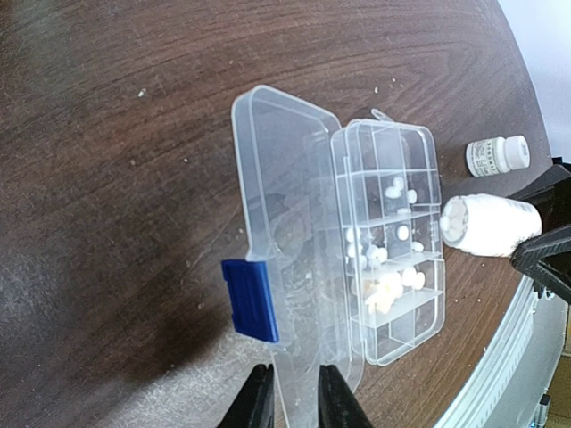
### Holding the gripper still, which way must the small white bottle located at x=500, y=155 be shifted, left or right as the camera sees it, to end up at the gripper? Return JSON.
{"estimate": "left"}

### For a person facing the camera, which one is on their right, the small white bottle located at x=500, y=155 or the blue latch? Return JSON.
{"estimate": "the blue latch"}

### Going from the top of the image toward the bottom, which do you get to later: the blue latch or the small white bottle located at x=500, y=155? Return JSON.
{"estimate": "the blue latch"}

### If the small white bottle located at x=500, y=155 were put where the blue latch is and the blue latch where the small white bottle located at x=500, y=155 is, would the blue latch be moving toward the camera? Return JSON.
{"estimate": "no"}

